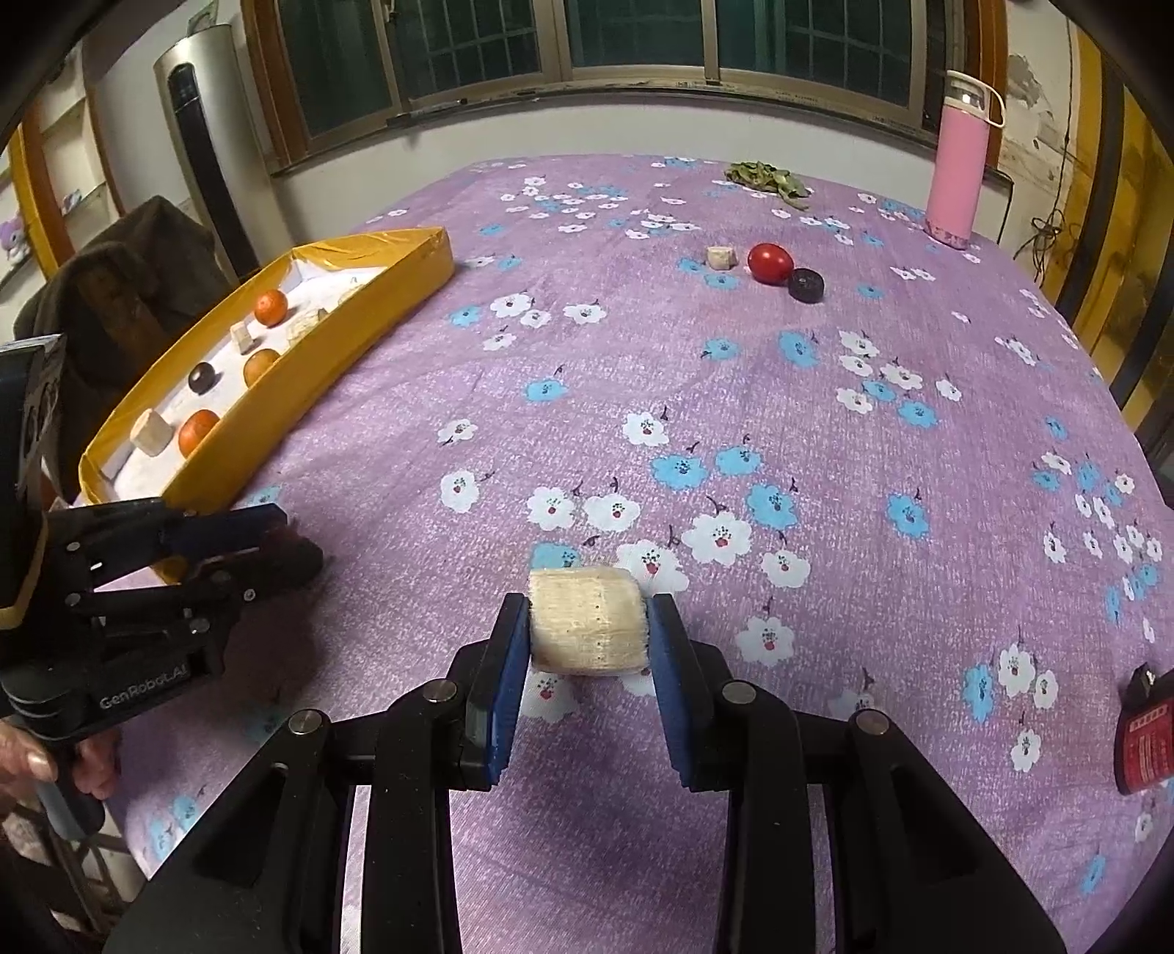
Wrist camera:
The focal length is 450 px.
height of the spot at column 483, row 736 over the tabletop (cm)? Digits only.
5.9
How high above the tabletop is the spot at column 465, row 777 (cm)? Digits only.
5.9
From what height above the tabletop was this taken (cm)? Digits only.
14.0
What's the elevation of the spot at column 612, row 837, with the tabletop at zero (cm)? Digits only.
0.0
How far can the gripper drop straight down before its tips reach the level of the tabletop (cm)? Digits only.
1.6
